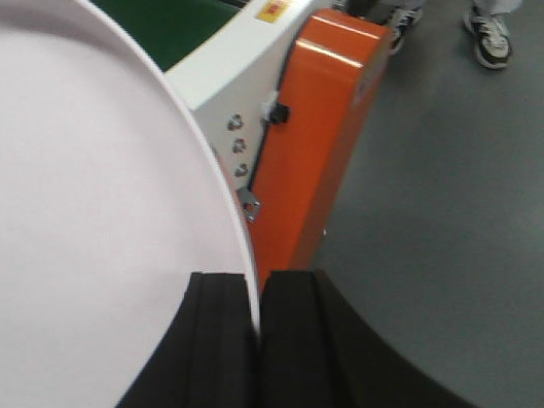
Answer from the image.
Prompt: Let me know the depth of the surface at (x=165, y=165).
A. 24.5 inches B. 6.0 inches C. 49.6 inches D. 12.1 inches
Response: B

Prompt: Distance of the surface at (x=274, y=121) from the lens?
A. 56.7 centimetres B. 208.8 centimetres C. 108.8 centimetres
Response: A

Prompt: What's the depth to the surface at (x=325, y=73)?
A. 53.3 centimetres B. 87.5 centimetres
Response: A

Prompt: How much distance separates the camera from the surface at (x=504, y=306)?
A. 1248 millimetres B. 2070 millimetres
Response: A

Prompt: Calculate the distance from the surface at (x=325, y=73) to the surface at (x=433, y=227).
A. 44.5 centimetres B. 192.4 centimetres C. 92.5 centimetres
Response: C

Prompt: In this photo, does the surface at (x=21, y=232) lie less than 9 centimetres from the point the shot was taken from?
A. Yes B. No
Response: B

